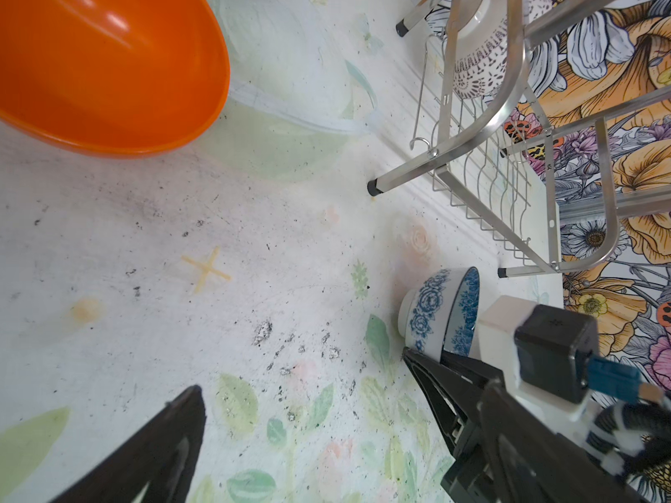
(1) Give the depth of the spot at (666, 226) relative to the camera.
A: 94.6cm
B: 62.8cm
Solution: B
(2) What is the distance between the spot at (666, 226) and the black-and-white lattice bowl at (474, 57), measured point to point?
A: 72.2cm
B: 151.9cm
C: 34.4cm
Solution: A
(3) Is the black-and-white lattice bowl at (474, 57) set back farther from the camera than the spot at (243, 483)?
A: Yes
B: No
Solution: A
(4) For my depth test, please say which of the spot at (82, 267) and the spot at (410, 73) is the farther object.
A: the spot at (82, 267)
B: the spot at (410, 73)
Solution: B
